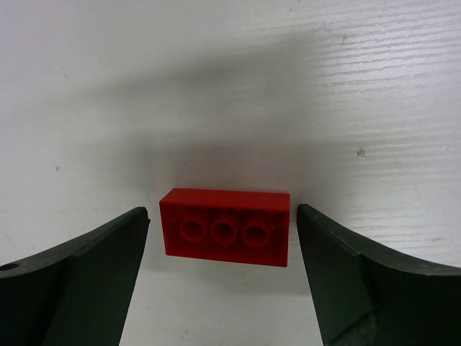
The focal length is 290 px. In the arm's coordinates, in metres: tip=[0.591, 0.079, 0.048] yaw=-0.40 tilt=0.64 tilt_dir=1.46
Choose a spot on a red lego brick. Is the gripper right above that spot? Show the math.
Red lego brick: at (229, 226)
Going straight down, the gripper lands at: (222, 211)
Error right in the picture ~ 0.005 m
Error up in the picture ~ -0.005 m
Picture right, in the arm's axes = (cos(yaw), sin(yaw)) = (cos(-0.40), sin(-0.40)) = (0.921, -0.389)
Picture up, in the arm's axes = (-sin(yaw), cos(yaw)) = (0.389, 0.921)
Move = error right * picture right + error up * picture up = 0.005 * (0.921, -0.389) + (-0.005) * (0.389, 0.921) = (0.003, -0.007) m
New position = tip + move = (0.591, 0.079) + (0.003, -0.007) = (0.594, 0.072) m
Length of the move = sqrt(0.003**2 + (-0.007)**2) = 0.008 m
Lined up (within 0.02 m)? 0.008 < 0.02, so yes
